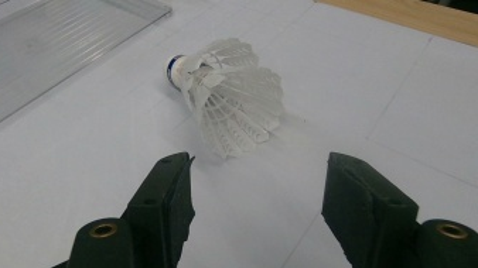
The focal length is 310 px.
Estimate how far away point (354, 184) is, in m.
0.085
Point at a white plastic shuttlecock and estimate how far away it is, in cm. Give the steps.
Pixel: (226, 120)
Edge pixels: (206, 48), (261, 141)
Size in pixels = sqrt((261 - 206)**2 + (141 - 48)**2) = 108 px
Physical size ~ 7.3 cm
Distance from the camera = focal length * physical size / size in pixels = 310 * 7.3 / 108 = 21.0 cm
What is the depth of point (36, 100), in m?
0.256
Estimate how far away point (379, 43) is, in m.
0.280
